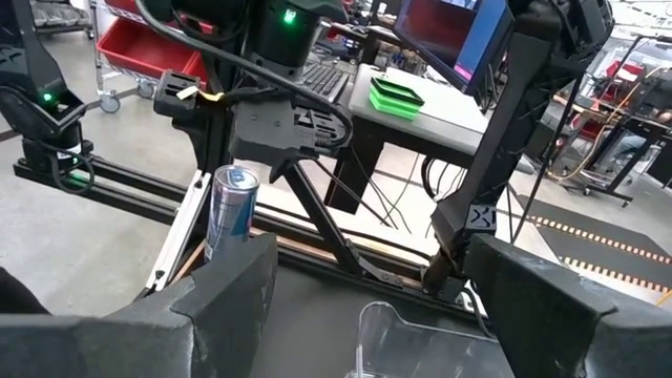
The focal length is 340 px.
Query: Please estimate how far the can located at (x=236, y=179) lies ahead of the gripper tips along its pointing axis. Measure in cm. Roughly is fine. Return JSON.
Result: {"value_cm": 28}
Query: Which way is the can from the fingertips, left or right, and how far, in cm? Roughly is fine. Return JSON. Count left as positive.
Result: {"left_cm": 13}
